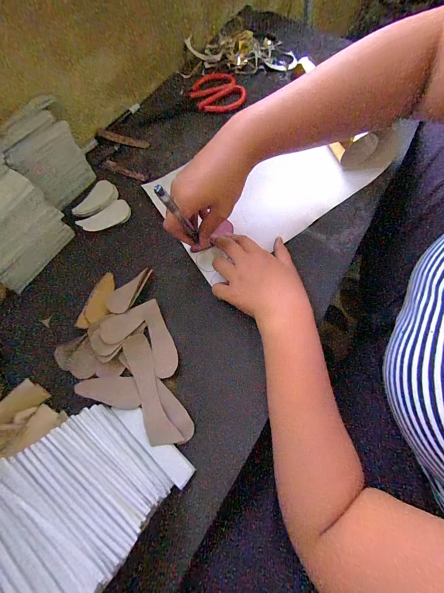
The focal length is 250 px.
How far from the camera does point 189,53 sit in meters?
0.472

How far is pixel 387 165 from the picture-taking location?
1.242 feet

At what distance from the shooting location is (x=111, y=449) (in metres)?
0.226

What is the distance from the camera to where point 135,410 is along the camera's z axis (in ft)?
0.862

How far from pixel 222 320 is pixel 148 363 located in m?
0.097

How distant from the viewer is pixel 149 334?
291mm

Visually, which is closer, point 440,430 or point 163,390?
point 440,430

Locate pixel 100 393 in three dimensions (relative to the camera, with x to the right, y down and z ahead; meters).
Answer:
(-0.129, 0.103, 0.264)

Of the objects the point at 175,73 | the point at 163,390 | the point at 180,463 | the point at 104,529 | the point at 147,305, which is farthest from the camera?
the point at 175,73

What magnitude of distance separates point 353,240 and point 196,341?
247mm

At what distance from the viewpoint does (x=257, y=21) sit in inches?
19.93

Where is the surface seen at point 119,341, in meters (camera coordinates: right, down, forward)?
(-0.118, 0.052, 0.285)

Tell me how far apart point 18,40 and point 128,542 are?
0.562m

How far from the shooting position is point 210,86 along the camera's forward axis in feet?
1.483

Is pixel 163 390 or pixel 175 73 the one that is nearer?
pixel 163 390

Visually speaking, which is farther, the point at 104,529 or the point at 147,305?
the point at 147,305

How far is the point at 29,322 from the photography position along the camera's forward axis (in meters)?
0.299

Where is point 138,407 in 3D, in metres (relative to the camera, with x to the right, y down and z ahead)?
(-0.089, 0.118, 0.265)

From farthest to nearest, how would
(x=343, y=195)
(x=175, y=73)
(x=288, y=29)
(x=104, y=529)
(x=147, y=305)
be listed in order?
(x=288, y=29), (x=175, y=73), (x=343, y=195), (x=147, y=305), (x=104, y=529)

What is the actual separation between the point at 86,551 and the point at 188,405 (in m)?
0.127

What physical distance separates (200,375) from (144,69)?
51.4 cm

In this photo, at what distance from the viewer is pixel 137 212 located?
361 millimetres

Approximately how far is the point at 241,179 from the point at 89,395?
27.8 centimetres
